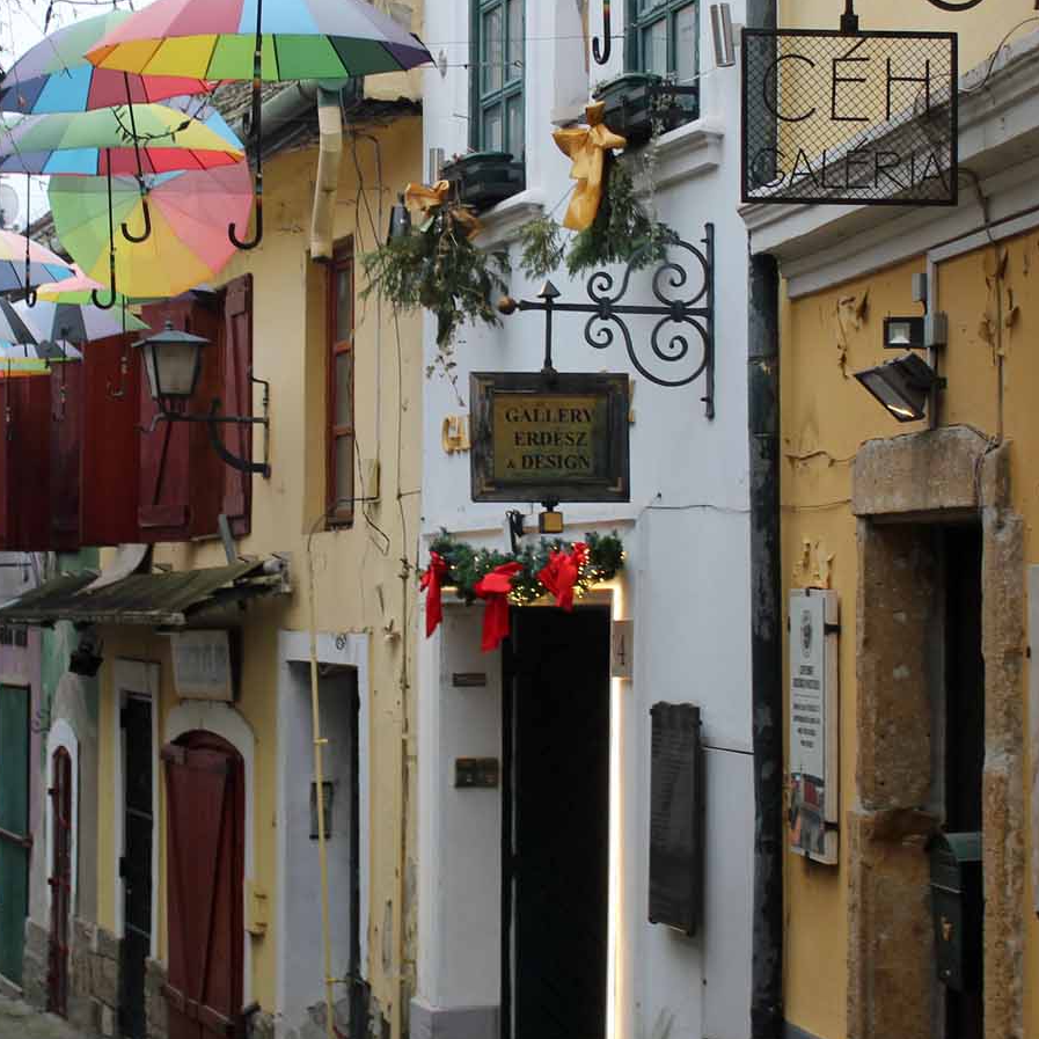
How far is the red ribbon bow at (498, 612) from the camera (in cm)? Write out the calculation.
Edge pixels: (504, 562), (485, 652)
Real span ≈ 37.9 cm
Span in the image = √((504 − 485)² + (652 − 562)²) = 92 px
Focal length ≈ 2690 px
Distance = focal length × real span ÷ span in the image = 2690 × 37.9 ÷ 92 = 1108.2 cm
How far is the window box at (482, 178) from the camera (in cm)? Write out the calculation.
Edge pixels: (456, 201), (521, 161)
Real span ≈ 33.6 cm
Span in the image = √((521 − 456)² + (201 − 161)²) = 76 px
Distance = focal length × real span ÷ span in the image = 2690 × 33.6 ÷ 76 = 1189.3 cm
